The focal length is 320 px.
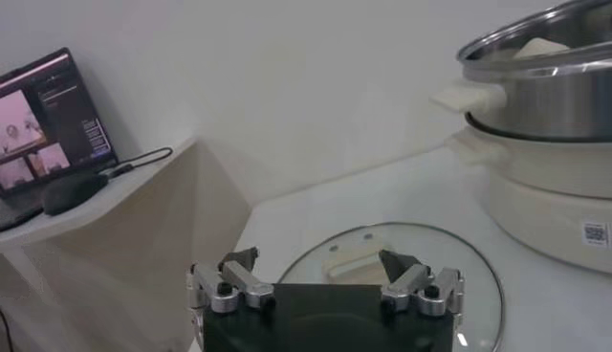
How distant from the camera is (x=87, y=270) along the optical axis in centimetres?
87.5

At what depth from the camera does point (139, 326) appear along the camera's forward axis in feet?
3.13

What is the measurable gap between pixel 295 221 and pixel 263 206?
0.14 meters

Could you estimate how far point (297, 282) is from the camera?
0.44 meters

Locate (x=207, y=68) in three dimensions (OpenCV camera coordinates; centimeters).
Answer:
(-20.3, -22.2, 63.8)

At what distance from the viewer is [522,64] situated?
260 millimetres

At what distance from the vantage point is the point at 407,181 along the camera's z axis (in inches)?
23.02

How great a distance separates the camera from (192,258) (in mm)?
836

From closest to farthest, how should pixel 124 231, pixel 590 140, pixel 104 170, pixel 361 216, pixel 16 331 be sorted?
pixel 590 140 → pixel 361 216 → pixel 104 170 → pixel 124 231 → pixel 16 331

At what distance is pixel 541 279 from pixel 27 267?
3.940 ft

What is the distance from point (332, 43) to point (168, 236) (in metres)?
0.61

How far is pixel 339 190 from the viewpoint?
2.138ft

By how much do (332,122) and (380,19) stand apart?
21.1cm

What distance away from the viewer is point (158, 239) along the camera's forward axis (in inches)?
32.12

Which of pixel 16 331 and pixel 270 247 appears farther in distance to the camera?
pixel 16 331

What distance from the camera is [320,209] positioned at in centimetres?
61.0

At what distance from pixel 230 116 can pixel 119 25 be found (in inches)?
10.91

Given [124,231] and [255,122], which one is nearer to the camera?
[255,122]

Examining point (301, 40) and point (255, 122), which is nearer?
point (301, 40)

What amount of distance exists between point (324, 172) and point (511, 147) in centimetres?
43.5

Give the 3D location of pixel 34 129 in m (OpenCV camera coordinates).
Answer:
(-0.595, -0.105, 0.680)

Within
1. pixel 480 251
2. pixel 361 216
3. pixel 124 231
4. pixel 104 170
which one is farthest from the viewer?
pixel 124 231

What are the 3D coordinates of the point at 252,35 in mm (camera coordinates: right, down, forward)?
(-105, -273, 605)
